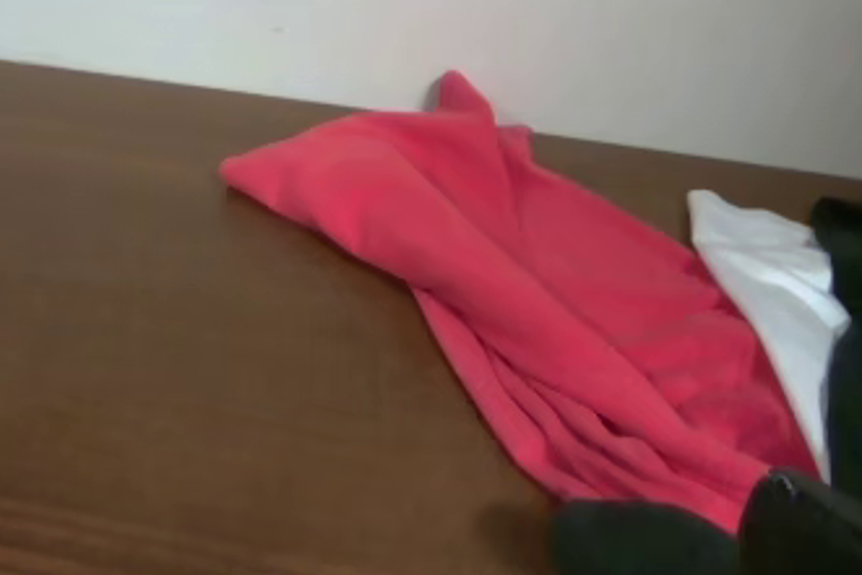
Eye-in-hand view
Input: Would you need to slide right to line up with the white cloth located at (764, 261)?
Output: Yes
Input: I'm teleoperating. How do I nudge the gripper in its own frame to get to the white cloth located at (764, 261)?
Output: Right: 22.9 cm, down: 15.4 cm, forward: 33.8 cm
